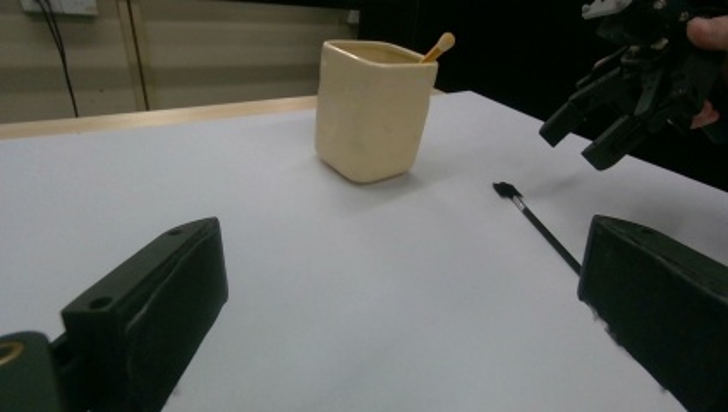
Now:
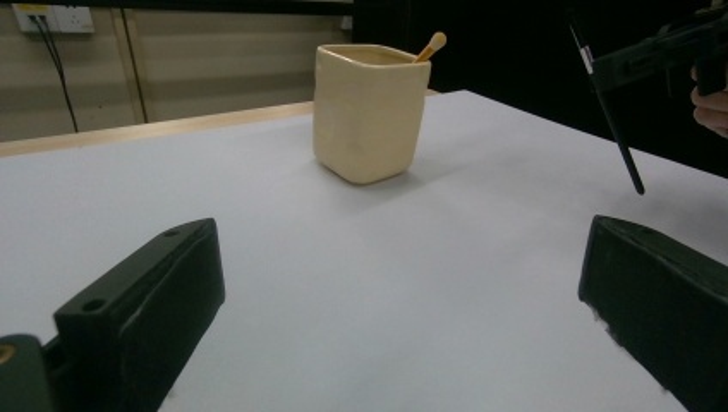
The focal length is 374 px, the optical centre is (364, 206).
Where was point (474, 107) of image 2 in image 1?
[478, 108]
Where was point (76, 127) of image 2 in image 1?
[76, 112]
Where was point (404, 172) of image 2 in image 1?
[406, 173]
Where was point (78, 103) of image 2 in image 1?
[79, 87]
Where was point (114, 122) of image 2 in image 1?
[115, 107]
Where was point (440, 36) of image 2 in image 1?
[448, 37]
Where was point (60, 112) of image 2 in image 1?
[61, 95]
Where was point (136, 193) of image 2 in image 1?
[135, 182]
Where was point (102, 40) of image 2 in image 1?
[105, 23]
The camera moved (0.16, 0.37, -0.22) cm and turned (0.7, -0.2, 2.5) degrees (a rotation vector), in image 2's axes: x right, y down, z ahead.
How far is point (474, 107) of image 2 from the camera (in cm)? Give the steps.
In image 1: (478, 108)
Lens distortion: small
Corrected for the turn = (478, 108) rotated by (-0.7, 0.2, -2.5) degrees = (475, 108)
Parallax in x = 475 - 474 = 1 px, too small to triangulate
Estimated depth ~ 61.6 cm
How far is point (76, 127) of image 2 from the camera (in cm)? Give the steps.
In image 1: (76, 112)
Lens distortion: small
Corrected for the turn = (76, 112) rotated by (-0.7, 0.2, -2.5) degrees = (75, 130)
Parallax in y = 130 - 127 = 3 px, too small to triangulate
Estimated depth ~ 122.3 cm
